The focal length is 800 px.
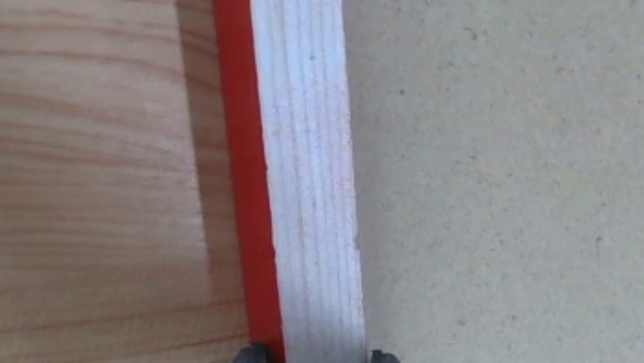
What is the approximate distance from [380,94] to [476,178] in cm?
2.7

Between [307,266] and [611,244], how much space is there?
81 mm

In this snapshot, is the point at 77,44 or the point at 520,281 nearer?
the point at 77,44

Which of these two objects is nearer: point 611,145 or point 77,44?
point 77,44

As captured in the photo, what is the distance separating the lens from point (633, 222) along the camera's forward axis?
177mm

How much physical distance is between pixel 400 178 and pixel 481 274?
0.029 metres

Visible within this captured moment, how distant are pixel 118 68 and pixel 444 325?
81mm

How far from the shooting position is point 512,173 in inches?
6.40

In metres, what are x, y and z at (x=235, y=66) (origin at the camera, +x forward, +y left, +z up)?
(0.134, 0.014, 0.018)

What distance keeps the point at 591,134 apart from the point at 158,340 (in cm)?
9.8

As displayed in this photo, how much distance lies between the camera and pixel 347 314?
13.4cm

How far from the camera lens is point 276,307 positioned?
132 millimetres

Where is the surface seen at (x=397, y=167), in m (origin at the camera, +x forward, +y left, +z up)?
(0.152, -0.014, 0.002)

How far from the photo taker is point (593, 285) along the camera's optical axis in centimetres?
17.6

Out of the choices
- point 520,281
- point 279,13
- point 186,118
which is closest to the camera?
point 279,13

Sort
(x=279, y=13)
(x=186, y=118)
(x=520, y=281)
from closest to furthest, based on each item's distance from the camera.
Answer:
(x=279, y=13) → (x=186, y=118) → (x=520, y=281)

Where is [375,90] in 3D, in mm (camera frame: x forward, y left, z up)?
(148, -10, 16)

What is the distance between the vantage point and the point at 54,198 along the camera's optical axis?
5.31 inches

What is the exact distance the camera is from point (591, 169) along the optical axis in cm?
17.0

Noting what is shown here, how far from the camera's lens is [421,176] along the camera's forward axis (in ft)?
0.508

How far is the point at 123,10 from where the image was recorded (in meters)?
0.136

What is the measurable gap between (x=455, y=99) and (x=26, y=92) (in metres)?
0.077

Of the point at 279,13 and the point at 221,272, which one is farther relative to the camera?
the point at 221,272
